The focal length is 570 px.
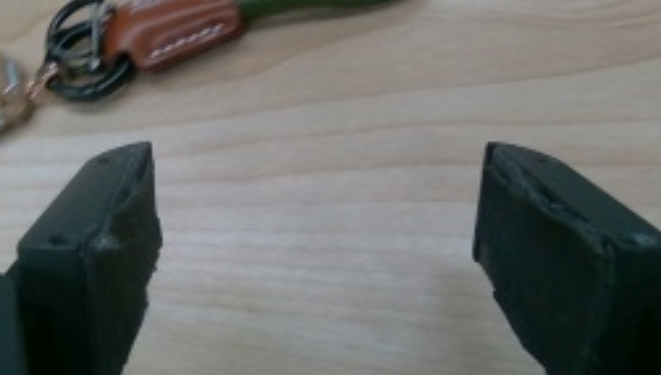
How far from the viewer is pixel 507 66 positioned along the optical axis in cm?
15.3

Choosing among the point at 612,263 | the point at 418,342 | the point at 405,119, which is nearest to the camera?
the point at 612,263

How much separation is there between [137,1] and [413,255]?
10.4 centimetres

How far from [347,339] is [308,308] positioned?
0.43 inches

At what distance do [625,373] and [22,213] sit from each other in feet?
0.448

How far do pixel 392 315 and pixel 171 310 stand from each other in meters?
0.050

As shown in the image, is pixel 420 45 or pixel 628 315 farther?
pixel 420 45

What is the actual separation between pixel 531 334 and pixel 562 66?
0.089 m

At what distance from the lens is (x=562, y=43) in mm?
155

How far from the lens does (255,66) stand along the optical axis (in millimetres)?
158

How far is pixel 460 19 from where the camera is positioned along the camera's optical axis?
160 mm

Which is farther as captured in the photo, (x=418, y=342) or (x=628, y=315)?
(x=418, y=342)

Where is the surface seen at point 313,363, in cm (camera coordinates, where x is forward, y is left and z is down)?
(12.6, 0.4, 3.8)

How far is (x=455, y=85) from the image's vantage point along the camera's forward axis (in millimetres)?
152

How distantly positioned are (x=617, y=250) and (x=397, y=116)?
85 millimetres

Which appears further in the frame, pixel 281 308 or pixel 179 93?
pixel 179 93

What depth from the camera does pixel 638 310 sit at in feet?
0.237

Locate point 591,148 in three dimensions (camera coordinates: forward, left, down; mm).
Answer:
(142, -62, -10)

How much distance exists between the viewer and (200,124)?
0.151m

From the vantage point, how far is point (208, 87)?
0.156 metres

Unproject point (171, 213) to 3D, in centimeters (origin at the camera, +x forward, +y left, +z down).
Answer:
(14.1, 4.0, 0.7)

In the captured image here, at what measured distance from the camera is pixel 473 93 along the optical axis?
0.493 feet

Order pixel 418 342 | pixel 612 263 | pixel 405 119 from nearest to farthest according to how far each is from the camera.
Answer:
1. pixel 612 263
2. pixel 418 342
3. pixel 405 119
